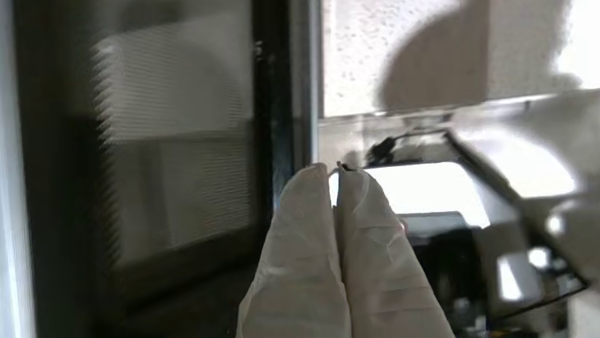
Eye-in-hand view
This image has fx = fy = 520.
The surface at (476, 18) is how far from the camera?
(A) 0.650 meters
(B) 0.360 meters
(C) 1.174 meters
B
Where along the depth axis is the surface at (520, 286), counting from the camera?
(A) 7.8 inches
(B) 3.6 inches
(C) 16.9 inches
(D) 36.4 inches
D
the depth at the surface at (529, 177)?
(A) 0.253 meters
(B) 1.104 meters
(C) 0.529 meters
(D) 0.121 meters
B
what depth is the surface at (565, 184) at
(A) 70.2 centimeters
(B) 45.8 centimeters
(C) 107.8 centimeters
C
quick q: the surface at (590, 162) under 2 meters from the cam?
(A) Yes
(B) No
A
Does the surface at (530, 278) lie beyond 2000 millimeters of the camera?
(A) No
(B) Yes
A
